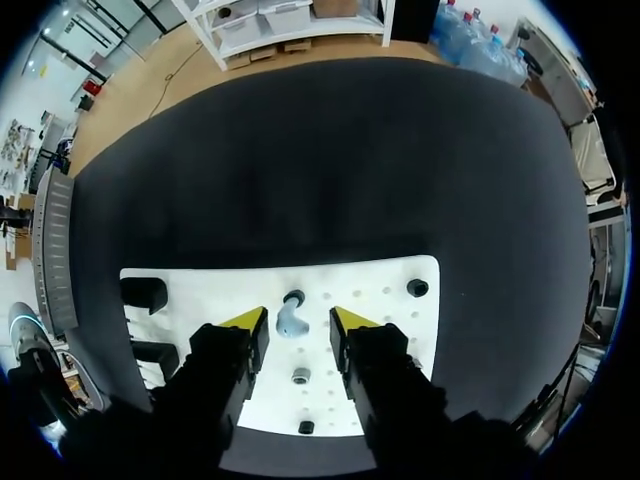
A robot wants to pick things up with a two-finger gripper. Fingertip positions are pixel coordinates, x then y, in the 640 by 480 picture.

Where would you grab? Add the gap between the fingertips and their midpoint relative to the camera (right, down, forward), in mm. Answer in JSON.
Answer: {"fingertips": [[273, 322], [322, 296]], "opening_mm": 36, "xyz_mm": [-6, 48, 125]}

